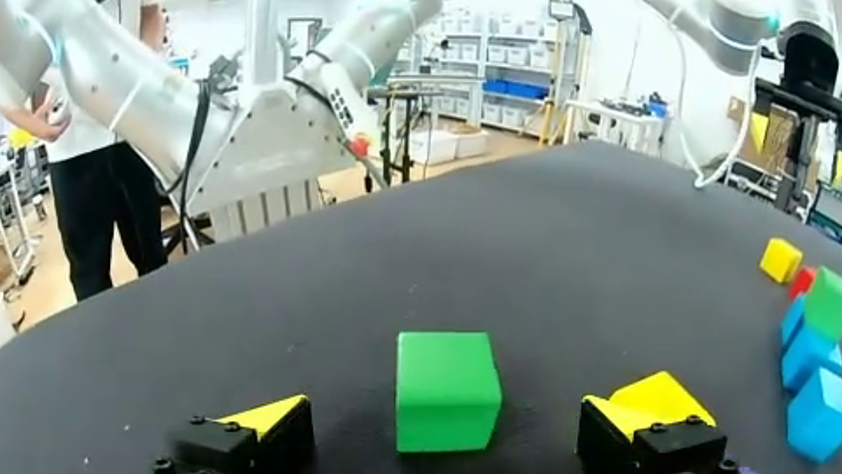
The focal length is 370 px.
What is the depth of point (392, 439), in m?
0.116
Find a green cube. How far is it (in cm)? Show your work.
Pixel: (450, 394)
Opposite edges: (396, 392), (499, 392)
Apparent size = 499 - 396 = 103 px
Physical size ≈ 2.9 cm
Depth = focal length * physical size / apparent size = 370 * 2.9 / 103 = 10.4 cm
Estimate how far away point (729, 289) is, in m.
0.221
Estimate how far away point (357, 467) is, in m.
0.104
